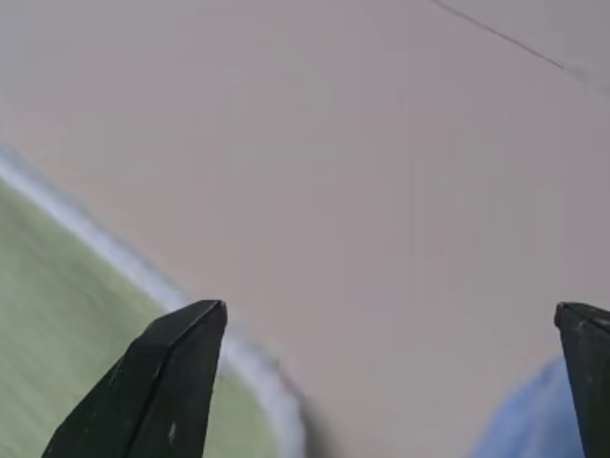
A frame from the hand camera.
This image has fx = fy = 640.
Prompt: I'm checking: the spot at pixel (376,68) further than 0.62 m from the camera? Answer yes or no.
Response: No.

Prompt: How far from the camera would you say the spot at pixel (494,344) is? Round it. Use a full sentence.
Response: The spot at pixel (494,344) sits 20 cm from the camera.

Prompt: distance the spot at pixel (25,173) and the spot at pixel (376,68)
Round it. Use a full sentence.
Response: Between the spot at pixel (25,173) and the spot at pixel (376,68), the distance is 16 cm.

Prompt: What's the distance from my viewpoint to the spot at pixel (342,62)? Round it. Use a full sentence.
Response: The camera sees the spot at pixel (342,62) at a depth of 30 cm.

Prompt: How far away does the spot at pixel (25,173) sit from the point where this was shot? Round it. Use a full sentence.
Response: The camera sees the spot at pixel (25,173) at a depth of 24 cm.

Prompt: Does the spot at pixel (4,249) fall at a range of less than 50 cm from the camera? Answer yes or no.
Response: Yes.

